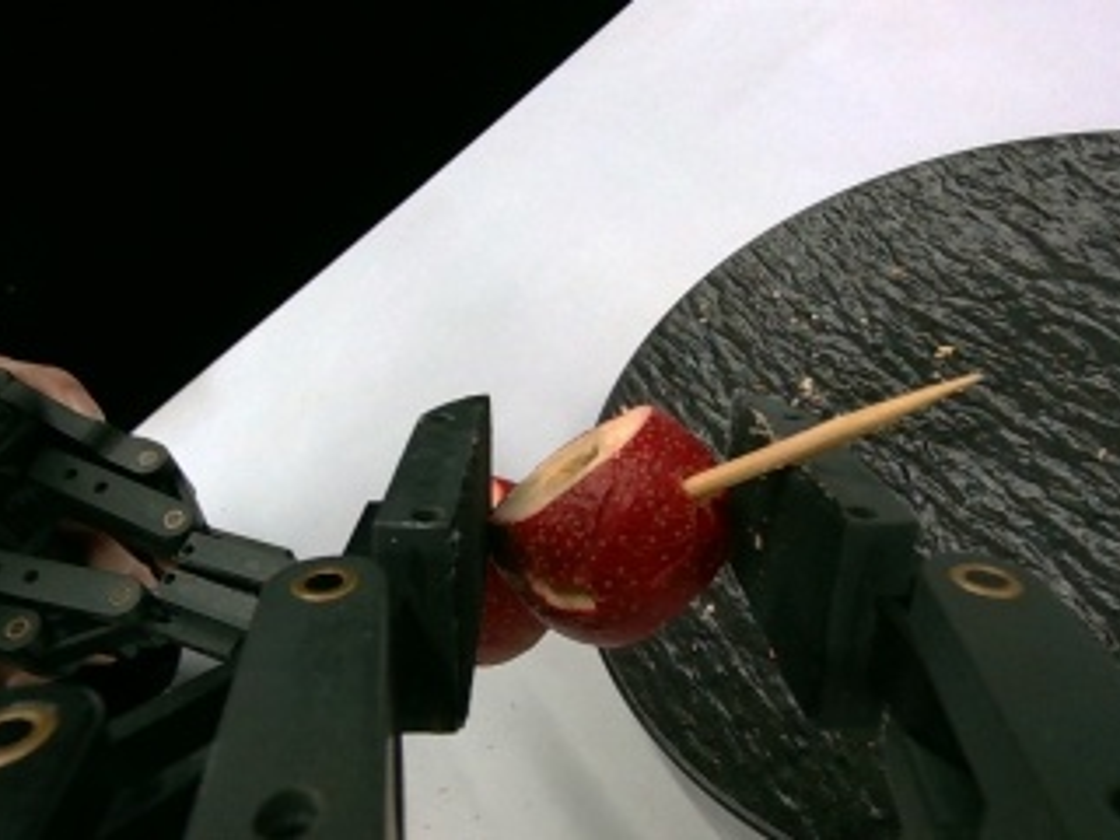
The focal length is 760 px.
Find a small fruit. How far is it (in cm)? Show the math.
Position in the image: (610, 547)
Endpoints: (537, 610), (701, 446)
Apparent span = √((701 - 537)² + (610 - 446)²) = 232 px
Real span ≈ 2.7 cm
Depth = focal length · real span / apparent span = 760 · 2.7 / 232 = 8.8 cm
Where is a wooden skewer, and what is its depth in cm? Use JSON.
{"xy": [827, 435], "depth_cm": 8.3}
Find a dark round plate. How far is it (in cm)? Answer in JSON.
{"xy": [1069, 264], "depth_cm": 20.3}
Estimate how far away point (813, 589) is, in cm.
7.5
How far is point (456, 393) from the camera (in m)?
0.344
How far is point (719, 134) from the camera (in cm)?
36.8
